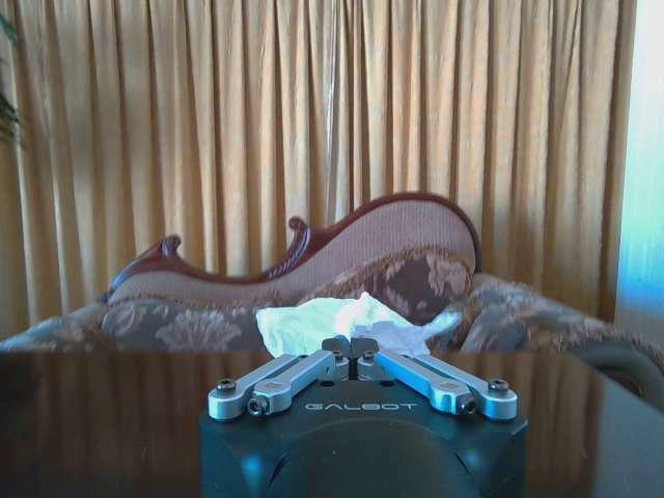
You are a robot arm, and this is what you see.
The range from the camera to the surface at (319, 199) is 2.32 metres.
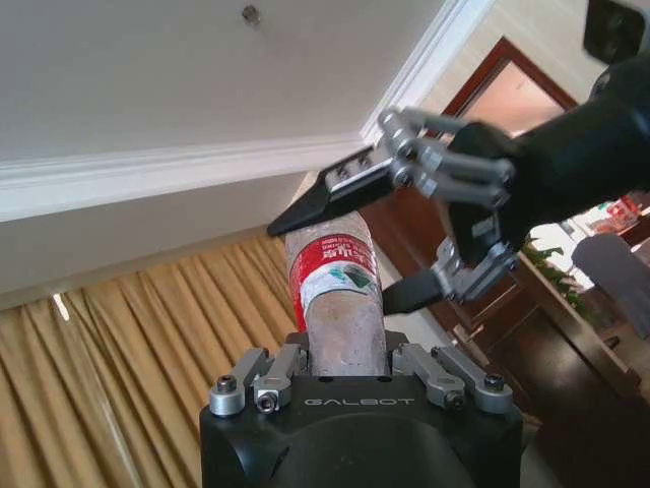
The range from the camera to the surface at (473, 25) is 1.98 metres.
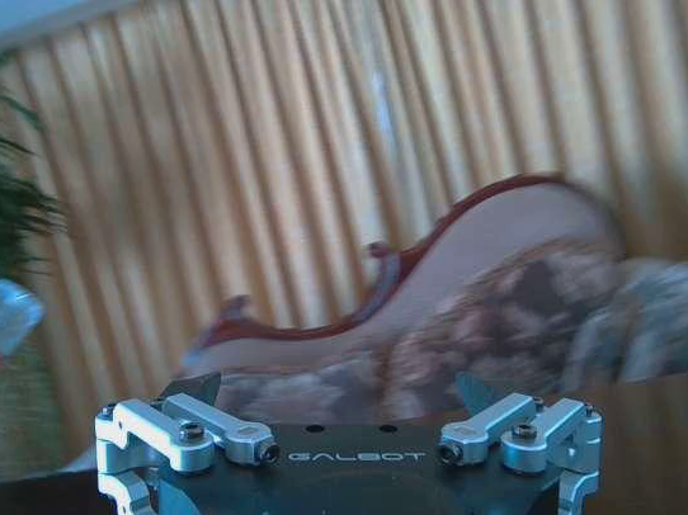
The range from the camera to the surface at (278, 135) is 2.37 metres.
